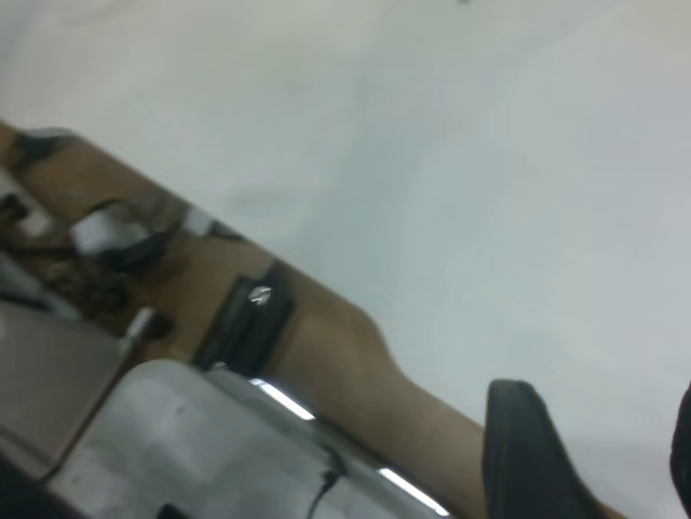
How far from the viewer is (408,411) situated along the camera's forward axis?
1.312 meters

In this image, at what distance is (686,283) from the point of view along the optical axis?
430 millimetres

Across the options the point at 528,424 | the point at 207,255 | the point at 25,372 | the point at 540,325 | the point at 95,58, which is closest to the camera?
the point at 528,424

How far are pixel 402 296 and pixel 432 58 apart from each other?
186 mm

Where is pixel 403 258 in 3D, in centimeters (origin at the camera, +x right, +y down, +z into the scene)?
(4.7, -0.5, 48.1)

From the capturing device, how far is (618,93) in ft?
1.525

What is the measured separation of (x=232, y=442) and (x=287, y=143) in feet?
1.358

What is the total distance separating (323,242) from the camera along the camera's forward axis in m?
0.500

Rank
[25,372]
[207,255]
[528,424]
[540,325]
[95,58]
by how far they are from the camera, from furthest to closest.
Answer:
[207,255] → [25,372] → [95,58] → [540,325] → [528,424]

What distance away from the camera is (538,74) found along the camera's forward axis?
1.583 feet

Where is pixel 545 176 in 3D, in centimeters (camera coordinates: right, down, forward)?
(14.6, -6.2, 46.7)

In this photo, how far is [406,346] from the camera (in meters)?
0.467

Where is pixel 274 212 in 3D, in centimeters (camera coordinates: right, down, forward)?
(-5.1, -4.1, 51.6)

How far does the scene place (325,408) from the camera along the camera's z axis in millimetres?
1347

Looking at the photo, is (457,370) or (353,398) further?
(353,398)

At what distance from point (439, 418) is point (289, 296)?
1.324 feet

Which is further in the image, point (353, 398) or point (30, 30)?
point (353, 398)

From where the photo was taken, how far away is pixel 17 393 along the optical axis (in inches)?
47.42

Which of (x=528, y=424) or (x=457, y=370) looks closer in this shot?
(x=528, y=424)

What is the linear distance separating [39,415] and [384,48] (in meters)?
0.992

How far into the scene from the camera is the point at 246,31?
1.824ft

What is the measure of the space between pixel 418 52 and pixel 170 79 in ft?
0.700

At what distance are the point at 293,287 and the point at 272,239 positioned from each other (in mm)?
916
